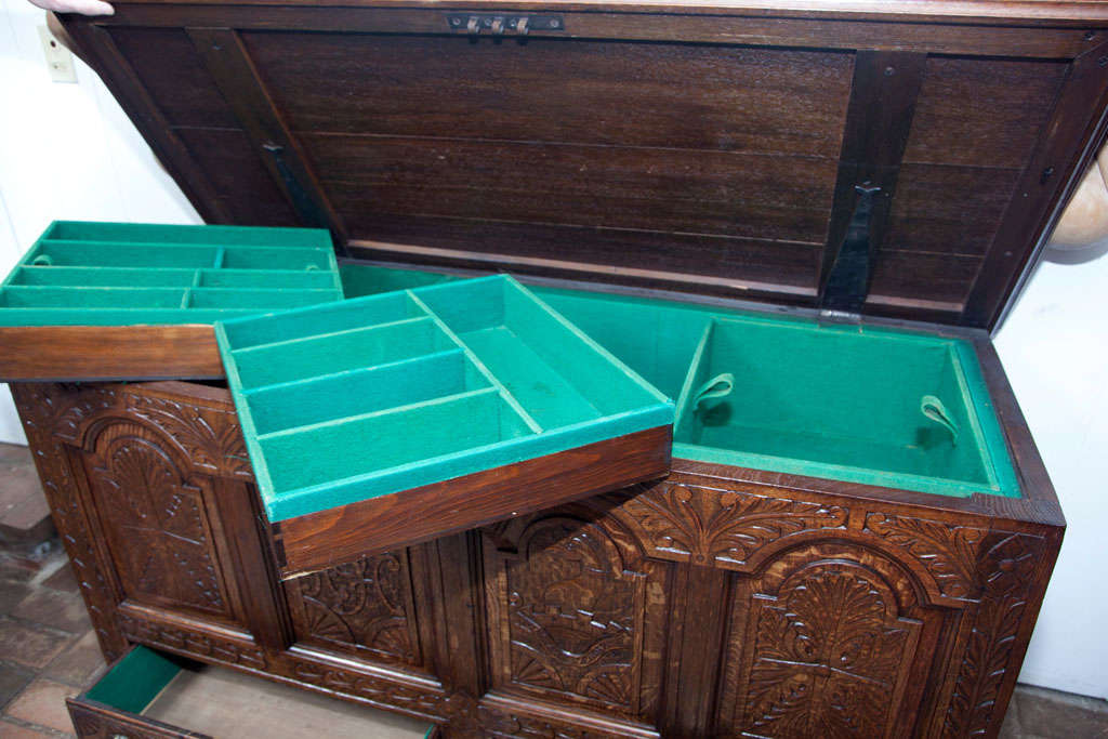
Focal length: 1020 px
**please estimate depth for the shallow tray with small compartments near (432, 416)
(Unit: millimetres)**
1258 mm

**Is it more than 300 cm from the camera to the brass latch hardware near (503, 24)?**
nope

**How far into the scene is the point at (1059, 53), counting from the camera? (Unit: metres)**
1.188 m

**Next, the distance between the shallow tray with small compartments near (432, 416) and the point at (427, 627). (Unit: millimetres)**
413 mm

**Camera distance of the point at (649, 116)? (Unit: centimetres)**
142.3 cm

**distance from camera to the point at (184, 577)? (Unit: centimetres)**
163.4 cm

